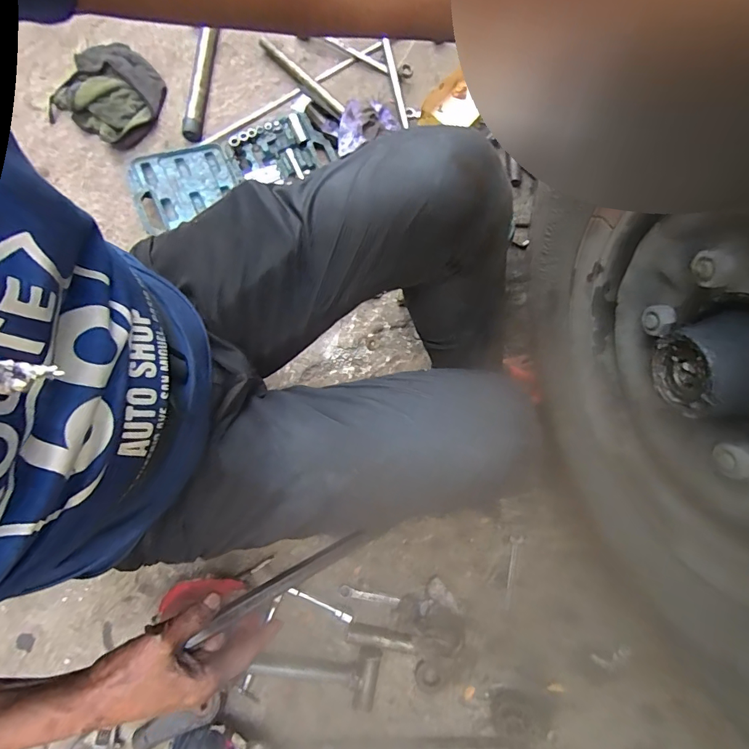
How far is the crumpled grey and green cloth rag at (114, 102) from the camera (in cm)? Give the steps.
Opposite edges: (57, 87), (154, 126)
Actual size across the view ≈ 21.0 cm
Size in the image = √((154 − 57)² + (126 − 87)²) = 105 px
Focal length ≈ 420 px
Depth = focal length × actual size ÷ size in the image = 420 × 21.0 ÷ 105 = 84.0 cm
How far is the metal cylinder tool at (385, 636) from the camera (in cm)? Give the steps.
Opposite edges: (346, 631), (415, 644)
Actual size across the view ≈ 12.1 cm
Size in the image = √((415 − 346)² + (644 − 631)²) = 70 px
Depth = focal length × actual size ÷ size in the image = 420 × 12.1 ÷ 70 = 72.6 cm
